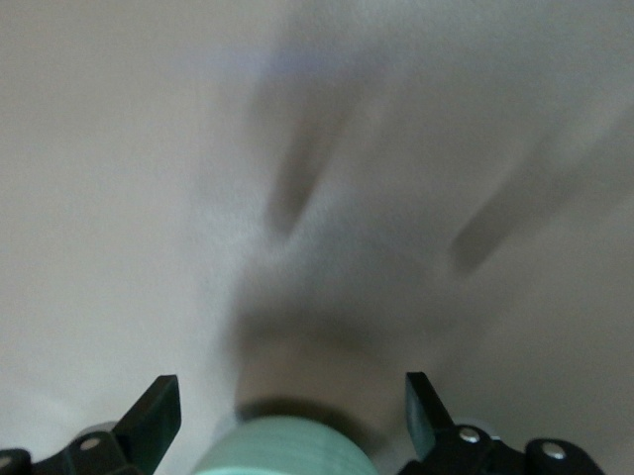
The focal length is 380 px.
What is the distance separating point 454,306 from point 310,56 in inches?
5.11

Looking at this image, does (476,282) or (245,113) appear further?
(476,282)

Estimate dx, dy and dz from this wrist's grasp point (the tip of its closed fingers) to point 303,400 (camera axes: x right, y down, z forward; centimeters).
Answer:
(0.1, 4.3, 8.0)

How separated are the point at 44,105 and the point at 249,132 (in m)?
0.10

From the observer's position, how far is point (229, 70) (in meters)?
0.15

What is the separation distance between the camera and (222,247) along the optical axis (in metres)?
0.19

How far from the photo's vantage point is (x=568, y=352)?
188mm

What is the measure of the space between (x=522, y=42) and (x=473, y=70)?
0.02 meters

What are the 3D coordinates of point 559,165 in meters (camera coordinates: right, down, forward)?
(0.091, -0.028, 0.145)

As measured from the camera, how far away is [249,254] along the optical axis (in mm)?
193

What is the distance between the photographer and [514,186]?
0.15 metres

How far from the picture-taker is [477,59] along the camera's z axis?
132 mm

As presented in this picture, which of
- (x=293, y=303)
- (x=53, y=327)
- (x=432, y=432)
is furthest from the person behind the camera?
(x=53, y=327)

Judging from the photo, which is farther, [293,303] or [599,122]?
[293,303]

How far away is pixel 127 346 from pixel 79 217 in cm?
9.6

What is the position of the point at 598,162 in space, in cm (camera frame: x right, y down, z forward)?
(10.4, -2.9, 14.2)

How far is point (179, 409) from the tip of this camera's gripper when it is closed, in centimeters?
4.7

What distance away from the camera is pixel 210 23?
0.14 m

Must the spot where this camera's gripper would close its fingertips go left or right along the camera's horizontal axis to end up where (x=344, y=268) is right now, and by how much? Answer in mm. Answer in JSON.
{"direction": "right", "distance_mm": 23}

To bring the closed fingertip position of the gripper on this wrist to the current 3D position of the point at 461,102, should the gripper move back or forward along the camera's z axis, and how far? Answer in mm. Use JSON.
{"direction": "back", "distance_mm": 24}

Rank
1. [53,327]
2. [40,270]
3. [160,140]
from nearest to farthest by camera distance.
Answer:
[160,140] → [40,270] → [53,327]

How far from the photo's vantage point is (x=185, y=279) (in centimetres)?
21.0

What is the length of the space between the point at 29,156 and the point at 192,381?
0.16m

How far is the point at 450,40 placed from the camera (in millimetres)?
131

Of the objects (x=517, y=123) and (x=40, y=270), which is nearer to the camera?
(x=517, y=123)

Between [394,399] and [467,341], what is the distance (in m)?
0.06

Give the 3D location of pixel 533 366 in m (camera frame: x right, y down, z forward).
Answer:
(0.110, 0.066, 0.196)
